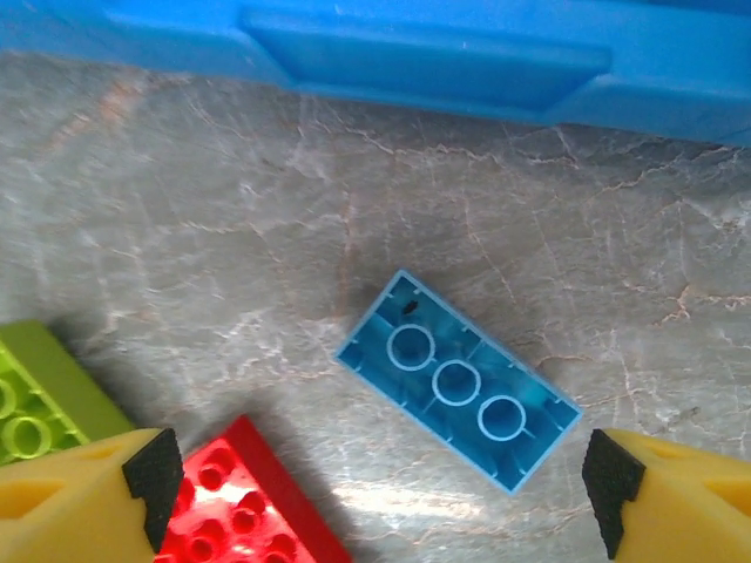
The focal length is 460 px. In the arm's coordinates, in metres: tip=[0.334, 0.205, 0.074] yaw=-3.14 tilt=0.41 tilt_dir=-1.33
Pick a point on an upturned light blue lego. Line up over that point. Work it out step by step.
Upturned light blue lego: at (459, 392)
Where the gripper would land: (396, 391)
Offset right in the picture ≈ 0.018 m
Offset up in the picture ≈ 0.000 m
Picture right, in the arm's axes = (cos(yaw), sin(yaw)) = (cos(-3.14), sin(-3.14)) = (-1.000, -0.002)
Picture up, in the arm's axes = (-sin(yaw), cos(yaw)) = (0.002, -1.000)
Move = offset right * picture right + offset up * picture up = 0.018 * (-1.000, -0.002) + 0.000 * (0.002, -1.000) = (-0.018, 0.000) m
Goal = tip + move = (0.334, 0.205) + (-0.018, 0.000) = (0.316, 0.205) m
Length of the move = sqrt((-0.018)^2 + 0.000^2) = 0.018 m
Lined up before the move (within 0.02 m)? 0.018 < 0.02, so yes
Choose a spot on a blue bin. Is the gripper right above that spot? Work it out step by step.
Blue bin: at (423, 60)
Where the gripper would land: (396, 391)
Offset right in the picture ≈ 0.007 m
Offset up in the picture ≈ 0.080 m
Picture right, in the arm's axes = (cos(yaw), sin(yaw)) = (cos(-3.14), sin(-3.14)) = (-1.000, -0.002)
Picture up, in the arm's axes = (-sin(yaw), cos(yaw)) = (0.002, -1.000)
Move = offset right * picture right + offset up * picture up = 0.007 * (-1.000, -0.002) + 0.080 * (0.002, -1.000) = (-0.007, -0.080) m
Goal = tip + move = (0.334, 0.205) + (-0.007, -0.080) = (0.327, 0.125) m
Length of the move = sqrt((-0.007)^2 + (-0.080)^2) = 0.080 m
Lined up (within 0.02 m)? 0.080 >= 0.02, so no
